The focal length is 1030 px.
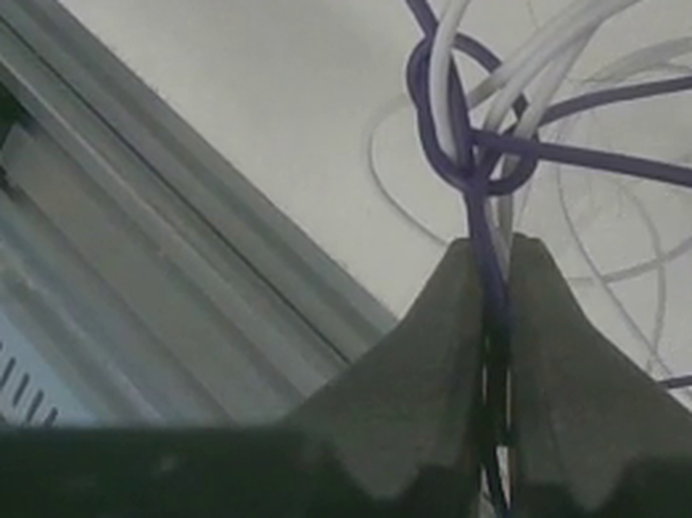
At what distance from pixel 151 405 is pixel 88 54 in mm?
150

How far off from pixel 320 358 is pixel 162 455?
1.195 ft

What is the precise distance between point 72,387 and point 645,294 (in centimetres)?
26.0

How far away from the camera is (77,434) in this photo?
0.122 ft

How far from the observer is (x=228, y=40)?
413mm

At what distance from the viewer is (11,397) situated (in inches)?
19.57

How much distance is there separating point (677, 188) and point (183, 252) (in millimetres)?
206

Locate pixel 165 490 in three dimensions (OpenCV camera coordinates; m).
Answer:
(-0.006, 0.007, 0.035)

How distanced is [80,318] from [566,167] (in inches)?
9.14

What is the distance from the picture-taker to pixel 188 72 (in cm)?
42.6

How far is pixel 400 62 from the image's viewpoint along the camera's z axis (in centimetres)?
36.8

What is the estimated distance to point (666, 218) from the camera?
318mm

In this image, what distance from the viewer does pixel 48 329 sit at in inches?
18.85

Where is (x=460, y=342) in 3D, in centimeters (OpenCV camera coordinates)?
(1.2, 0.8, 10.1)

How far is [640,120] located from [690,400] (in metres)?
0.09

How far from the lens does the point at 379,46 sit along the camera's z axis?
373 mm

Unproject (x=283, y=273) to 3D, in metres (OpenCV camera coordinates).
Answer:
(-0.021, 0.004, 0.406)

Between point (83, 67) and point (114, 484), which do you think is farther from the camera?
point (83, 67)

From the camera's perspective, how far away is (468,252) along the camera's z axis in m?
0.13
